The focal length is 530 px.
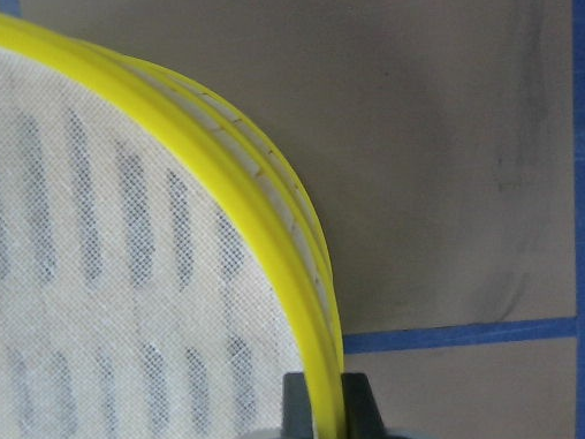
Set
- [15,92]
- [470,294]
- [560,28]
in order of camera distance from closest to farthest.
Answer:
1. [15,92]
2. [560,28]
3. [470,294]

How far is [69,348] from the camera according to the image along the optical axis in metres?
0.163

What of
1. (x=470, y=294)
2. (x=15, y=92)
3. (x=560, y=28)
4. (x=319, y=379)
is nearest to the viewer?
(x=319, y=379)

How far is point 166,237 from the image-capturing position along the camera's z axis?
0.504 ft

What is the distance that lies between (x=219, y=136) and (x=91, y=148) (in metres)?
0.043

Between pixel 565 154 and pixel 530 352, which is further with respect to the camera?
pixel 530 352

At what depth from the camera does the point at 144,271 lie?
15.7cm

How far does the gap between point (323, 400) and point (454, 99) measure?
15.1 centimetres

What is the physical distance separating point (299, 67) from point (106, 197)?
111mm

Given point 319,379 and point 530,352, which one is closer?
point 319,379

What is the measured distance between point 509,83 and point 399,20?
0.054m

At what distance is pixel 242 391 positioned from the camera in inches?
6.39

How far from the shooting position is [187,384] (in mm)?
164

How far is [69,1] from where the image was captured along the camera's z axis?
0.741 feet

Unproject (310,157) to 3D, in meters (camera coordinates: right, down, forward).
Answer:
(0.008, -0.028, 0.235)

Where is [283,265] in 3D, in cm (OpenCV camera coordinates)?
(-0.2, 1.0, 12.0)

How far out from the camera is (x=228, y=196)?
0.385ft

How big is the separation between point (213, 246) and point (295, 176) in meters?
0.084

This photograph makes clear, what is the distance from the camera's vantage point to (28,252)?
158 mm

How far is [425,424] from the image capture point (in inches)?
10.28

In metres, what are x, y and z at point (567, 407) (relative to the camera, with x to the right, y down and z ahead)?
(0.130, 0.089, 0.255)

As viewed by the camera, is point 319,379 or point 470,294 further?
point 470,294

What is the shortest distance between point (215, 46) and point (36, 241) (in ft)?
0.377
